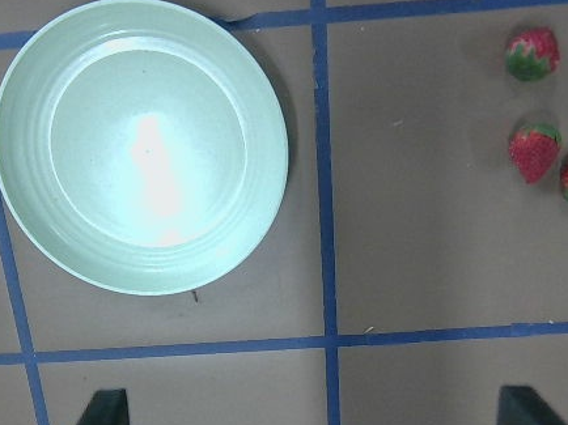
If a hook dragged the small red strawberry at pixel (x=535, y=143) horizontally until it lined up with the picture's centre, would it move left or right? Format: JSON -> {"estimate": "left"}
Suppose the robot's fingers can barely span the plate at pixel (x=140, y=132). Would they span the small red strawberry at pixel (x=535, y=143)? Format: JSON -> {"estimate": "yes"}
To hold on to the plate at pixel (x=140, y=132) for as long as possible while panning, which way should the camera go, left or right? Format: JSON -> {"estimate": "left"}
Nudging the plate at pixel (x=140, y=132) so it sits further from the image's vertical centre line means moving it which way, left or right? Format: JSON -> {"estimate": "left"}
